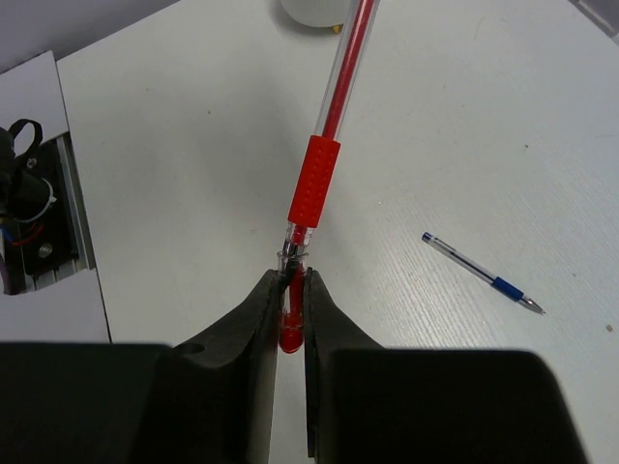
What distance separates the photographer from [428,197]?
1.405 ft

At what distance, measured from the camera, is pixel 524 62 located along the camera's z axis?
0.467 m

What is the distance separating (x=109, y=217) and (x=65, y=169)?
0.120m

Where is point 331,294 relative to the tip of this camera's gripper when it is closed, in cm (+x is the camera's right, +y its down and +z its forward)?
(2.9, 4.5, 26.2)

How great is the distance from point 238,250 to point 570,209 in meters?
0.366

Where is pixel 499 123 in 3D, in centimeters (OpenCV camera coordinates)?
(22.4, -13.5, 44.4)

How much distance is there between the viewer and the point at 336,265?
1.382 feet

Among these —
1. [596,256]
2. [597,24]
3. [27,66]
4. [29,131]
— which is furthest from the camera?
[27,66]

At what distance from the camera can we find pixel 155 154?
20.63 inches

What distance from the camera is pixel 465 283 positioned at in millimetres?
389

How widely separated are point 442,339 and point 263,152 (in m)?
0.309

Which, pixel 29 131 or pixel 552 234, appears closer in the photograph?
pixel 552 234

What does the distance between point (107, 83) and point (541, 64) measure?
2.029 feet

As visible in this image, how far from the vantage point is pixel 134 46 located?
61.0 cm

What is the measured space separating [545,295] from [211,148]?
430 millimetres

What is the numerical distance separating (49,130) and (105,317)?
0.327 metres

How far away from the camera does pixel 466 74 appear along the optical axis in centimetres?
47.5

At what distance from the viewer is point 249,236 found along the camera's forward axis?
454 millimetres

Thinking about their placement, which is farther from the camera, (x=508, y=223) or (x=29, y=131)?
(x=29, y=131)

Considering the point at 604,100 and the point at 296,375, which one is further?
the point at 604,100

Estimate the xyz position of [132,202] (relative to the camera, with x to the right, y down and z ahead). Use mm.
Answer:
(-236, -47, 502)

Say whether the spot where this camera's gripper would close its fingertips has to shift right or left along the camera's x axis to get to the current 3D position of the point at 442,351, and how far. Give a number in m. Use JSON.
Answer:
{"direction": "right", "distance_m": 0.018}

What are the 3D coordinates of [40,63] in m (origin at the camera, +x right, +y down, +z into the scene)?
(-0.456, -0.295, 0.633)

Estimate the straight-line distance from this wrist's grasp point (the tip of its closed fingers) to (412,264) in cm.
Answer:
28.2

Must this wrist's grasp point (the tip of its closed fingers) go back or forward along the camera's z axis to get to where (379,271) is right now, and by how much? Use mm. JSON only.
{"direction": "forward", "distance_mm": 261}

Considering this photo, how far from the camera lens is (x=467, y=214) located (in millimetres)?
414

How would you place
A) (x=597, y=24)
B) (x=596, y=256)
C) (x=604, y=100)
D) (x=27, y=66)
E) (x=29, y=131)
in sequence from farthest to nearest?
(x=27, y=66) → (x=29, y=131) → (x=597, y=24) → (x=604, y=100) → (x=596, y=256)
